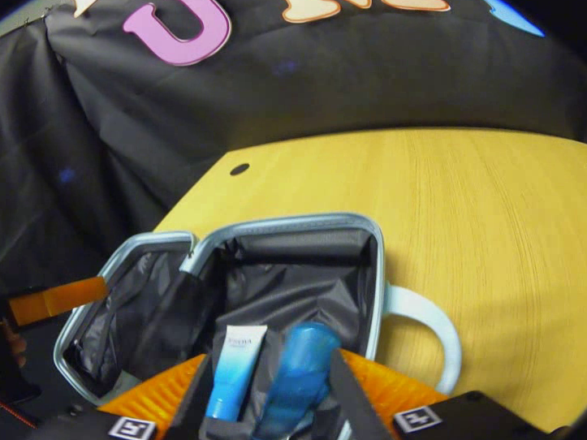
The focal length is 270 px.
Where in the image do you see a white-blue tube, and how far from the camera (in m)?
[235, 371], 0.242 m

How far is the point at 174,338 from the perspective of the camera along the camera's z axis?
258 millimetres

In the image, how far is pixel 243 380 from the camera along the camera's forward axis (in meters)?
0.23

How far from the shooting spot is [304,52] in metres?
0.48

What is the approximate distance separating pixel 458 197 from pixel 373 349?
314 mm

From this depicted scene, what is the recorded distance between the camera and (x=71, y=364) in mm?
227

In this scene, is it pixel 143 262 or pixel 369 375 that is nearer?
pixel 369 375

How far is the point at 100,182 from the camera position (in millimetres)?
718

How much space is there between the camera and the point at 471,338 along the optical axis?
203 millimetres

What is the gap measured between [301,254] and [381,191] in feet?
0.67

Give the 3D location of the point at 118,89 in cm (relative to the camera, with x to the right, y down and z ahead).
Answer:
(-53.8, -50.6, 61.0)

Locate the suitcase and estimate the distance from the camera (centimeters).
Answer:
(293, 273), 33.3 centimeters

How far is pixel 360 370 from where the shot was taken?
0.349 feet

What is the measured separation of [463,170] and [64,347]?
2.492 feet

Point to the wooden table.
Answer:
(517,233)

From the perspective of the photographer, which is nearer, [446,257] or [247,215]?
[446,257]

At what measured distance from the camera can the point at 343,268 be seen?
1.008ft

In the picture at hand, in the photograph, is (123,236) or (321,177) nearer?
(321,177)

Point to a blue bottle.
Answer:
(298, 391)

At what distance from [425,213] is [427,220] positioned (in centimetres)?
1.5

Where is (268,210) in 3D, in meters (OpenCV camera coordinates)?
(-0.048, -0.021, 0.501)
